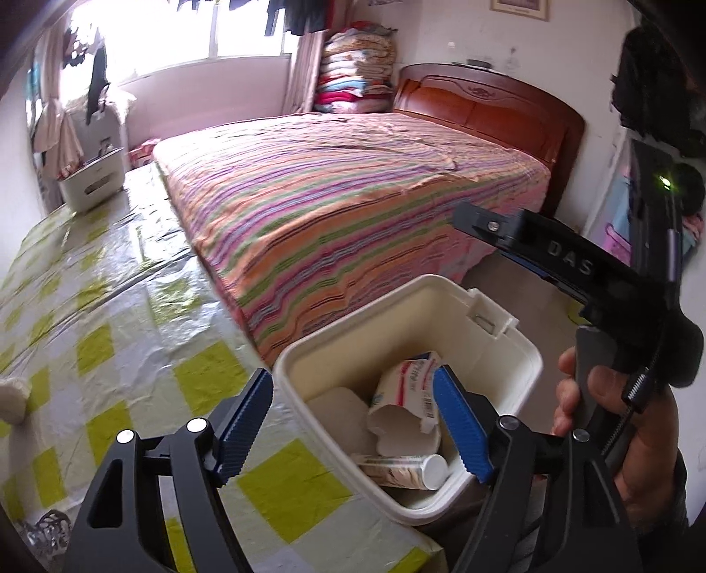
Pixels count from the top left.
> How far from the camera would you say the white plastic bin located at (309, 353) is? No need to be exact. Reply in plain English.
Looking through the camera, the white plastic bin located at (309, 353) is about 22 cm away.
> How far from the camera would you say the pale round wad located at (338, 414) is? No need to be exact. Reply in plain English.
Looking through the camera, the pale round wad located at (338, 414) is about 26 cm away.
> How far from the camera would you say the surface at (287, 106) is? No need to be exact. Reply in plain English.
Looking through the camera, the surface at (287, 106) is about 228 cm away.
